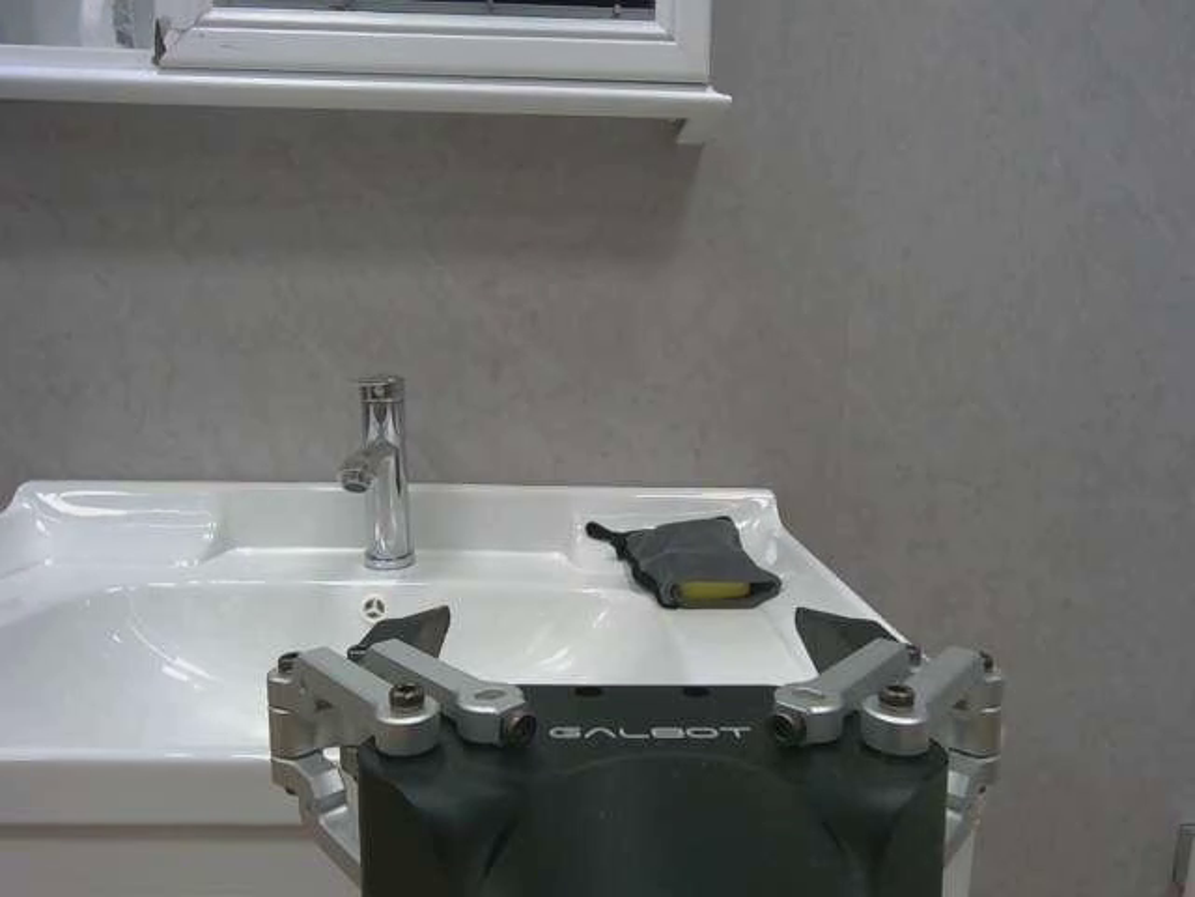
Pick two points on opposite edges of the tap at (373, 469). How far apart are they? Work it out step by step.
Actual size ≈ 19.2 cm
Endpoints: (368, 378), (379, 569)
Size in pixels = √((379 − 368)² + (569 − 378)²) = 191 px
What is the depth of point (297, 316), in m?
0.772
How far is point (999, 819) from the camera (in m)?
0.888
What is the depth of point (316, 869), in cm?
35.9
